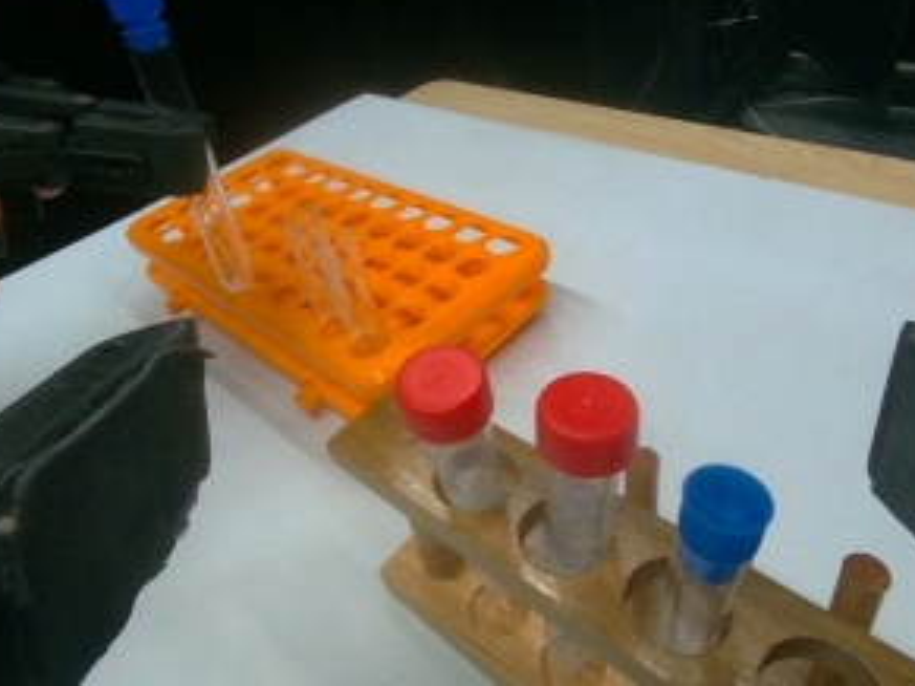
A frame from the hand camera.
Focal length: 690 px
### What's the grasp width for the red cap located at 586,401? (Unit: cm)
1.9 cm.

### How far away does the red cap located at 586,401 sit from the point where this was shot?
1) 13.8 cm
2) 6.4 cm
1

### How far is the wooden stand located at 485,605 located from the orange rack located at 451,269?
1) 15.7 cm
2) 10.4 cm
1

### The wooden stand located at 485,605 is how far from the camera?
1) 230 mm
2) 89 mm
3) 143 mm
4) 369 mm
1

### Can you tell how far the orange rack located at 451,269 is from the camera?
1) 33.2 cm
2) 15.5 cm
1

